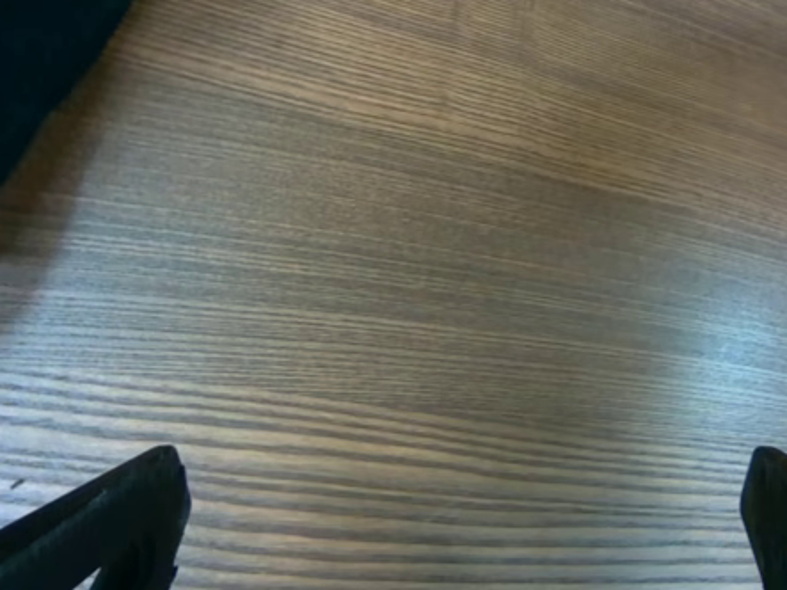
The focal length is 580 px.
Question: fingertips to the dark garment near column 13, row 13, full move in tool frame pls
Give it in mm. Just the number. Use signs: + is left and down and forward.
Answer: (142, -66, 125)

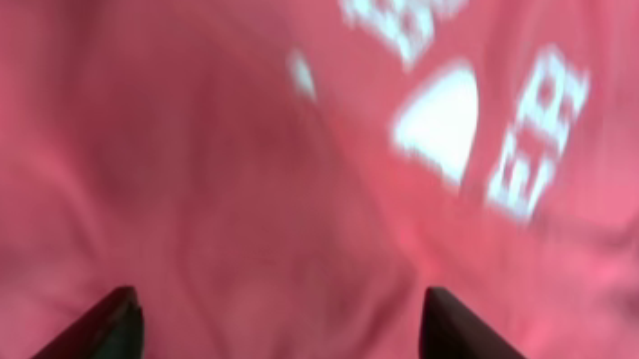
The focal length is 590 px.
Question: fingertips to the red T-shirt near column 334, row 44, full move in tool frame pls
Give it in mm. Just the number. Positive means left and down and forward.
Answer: (-17, -6, 113)

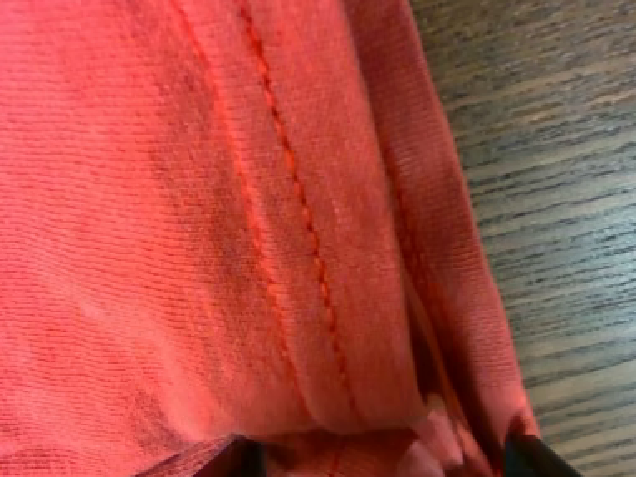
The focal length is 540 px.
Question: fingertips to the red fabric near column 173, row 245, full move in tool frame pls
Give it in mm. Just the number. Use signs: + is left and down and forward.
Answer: (30, -43, -5)

